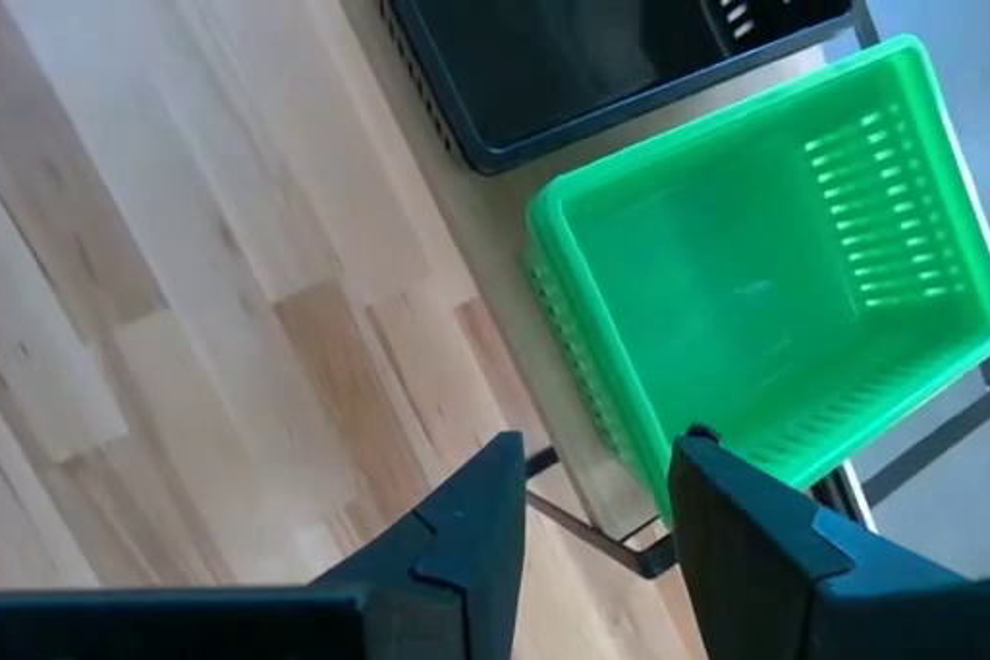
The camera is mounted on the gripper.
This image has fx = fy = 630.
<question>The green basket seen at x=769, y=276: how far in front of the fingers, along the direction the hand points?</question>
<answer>5.9 inches</answer>
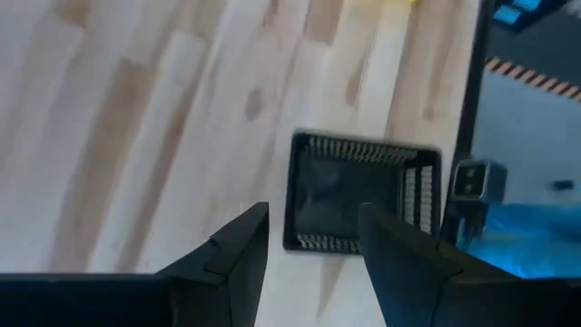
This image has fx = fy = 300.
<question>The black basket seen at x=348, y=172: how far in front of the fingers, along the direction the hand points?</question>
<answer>8.7 inches</answer>
